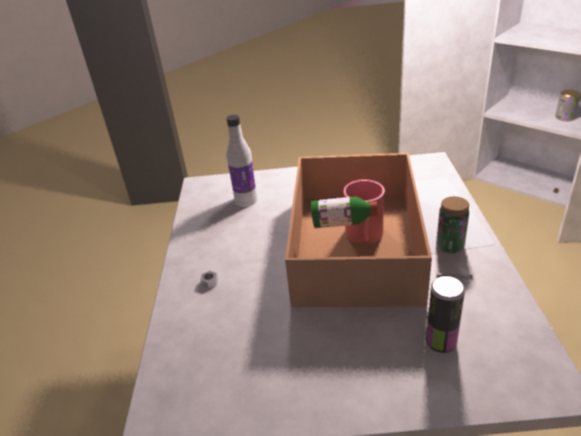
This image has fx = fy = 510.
Input: Tell me how far it is between the mug near (369, 225) and the bottle near (341, 212). Give it in inches. Reply in plain English.
Output: It comes to 4.3 inches.
Input: How far away from the viewer does the spot at pixel (448, 351) sit? Give it in inches. Reply in plain English.
Output: Looks like 34.4 inches.
Input: Can you tell how far the nut near (207, 281) is from the camera? Give it in inches. Reply in plain English.
Output: Somewhere near 41.6 inches.
Input: At what distance from the camera does the bottle near (341, 212) appear? Give it in inches. Reply in plain English.
Output: About 40.2 inches.
Input: How far is the spot at pixel (133, 21) beyond the mug near (369, 225) as seen from the camera? Give it in inches. Reply in plain English.
Output: Depth difference is 35.1 inches.
Input: What's the camera depth reading for the spot at pixel (30, 242)? Give it in inches. Reply in plain English.
Output: Roughly 90.8 inches.
